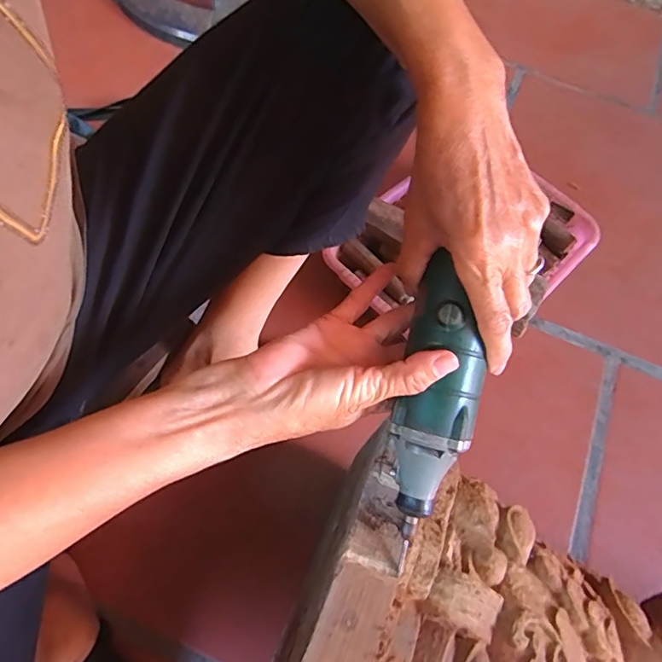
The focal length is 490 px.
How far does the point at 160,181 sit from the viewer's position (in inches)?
14.04

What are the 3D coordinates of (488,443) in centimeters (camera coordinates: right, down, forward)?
(19.1, 13.6, 59.8)

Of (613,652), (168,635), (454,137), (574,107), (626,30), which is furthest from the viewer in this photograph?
(626,30)

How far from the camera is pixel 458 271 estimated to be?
28.2cm

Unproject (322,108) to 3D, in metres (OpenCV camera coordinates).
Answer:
(-0.005, -0.150, 0.331)

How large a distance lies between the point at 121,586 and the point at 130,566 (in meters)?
0.02

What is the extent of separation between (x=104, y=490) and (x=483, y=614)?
0.819 ft

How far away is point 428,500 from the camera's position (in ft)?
1.01

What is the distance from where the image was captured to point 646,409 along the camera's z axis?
0.63 m

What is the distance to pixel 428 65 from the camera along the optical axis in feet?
0.87

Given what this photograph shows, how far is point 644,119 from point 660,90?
0.296ft

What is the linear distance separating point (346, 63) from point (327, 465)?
0.41m

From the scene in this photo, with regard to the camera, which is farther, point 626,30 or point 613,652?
point 626,30

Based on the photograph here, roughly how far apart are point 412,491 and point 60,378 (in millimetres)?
252

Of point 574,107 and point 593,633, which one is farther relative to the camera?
point 574,107

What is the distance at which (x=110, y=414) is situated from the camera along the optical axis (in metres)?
0.28

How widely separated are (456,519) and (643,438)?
385mm

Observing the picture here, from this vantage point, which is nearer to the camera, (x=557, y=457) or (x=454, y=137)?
(x=454, y=137)

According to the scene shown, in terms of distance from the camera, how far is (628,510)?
22.32 inches

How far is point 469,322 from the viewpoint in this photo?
0.30 meters

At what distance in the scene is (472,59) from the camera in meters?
0.26

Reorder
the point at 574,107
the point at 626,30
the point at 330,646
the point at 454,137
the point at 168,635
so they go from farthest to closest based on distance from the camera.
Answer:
the point at 626,30 → the point at 574,107 → the point at 168,635 → the point at 330,646 → the point at 454,137

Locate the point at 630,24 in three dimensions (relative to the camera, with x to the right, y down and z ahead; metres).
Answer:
(0.626, -0.642, 1.029)
